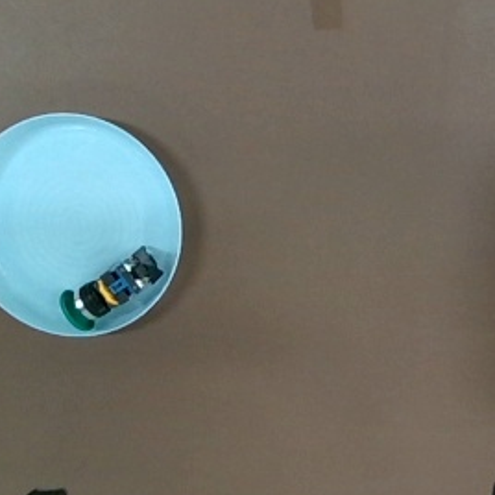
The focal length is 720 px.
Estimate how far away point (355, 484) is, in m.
0.63
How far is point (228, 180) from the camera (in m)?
0.59
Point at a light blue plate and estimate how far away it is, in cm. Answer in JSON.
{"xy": [69, 193], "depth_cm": 59.7}
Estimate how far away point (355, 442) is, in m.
0.62
